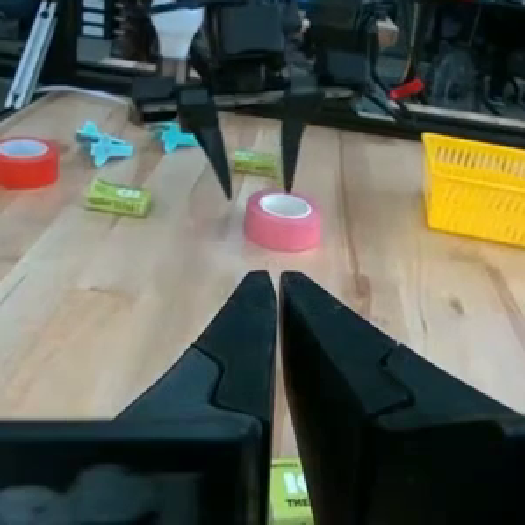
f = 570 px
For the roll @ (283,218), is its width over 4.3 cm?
Yes.

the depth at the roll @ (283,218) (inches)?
Approximately 17 in.

